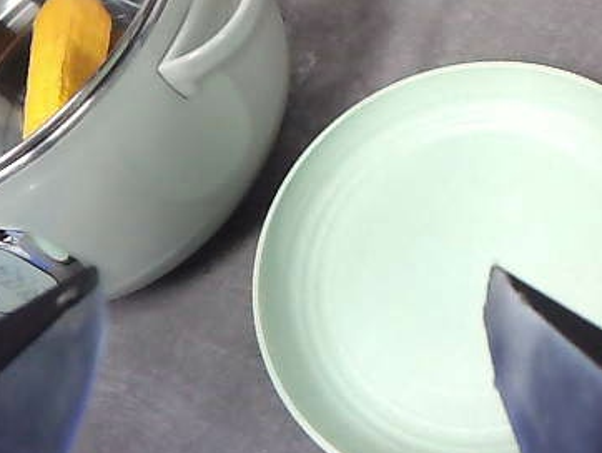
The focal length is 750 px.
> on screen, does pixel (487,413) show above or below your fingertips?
below
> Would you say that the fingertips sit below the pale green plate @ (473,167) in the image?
yes
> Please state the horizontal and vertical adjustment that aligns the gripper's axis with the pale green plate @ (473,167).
right by 3.5 inches and down by 2.9 inches
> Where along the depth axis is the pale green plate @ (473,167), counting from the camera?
14.5 inches
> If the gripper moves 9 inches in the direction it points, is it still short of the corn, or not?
yes
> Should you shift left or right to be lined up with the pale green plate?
right
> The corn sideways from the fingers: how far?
left by 5.1 inches
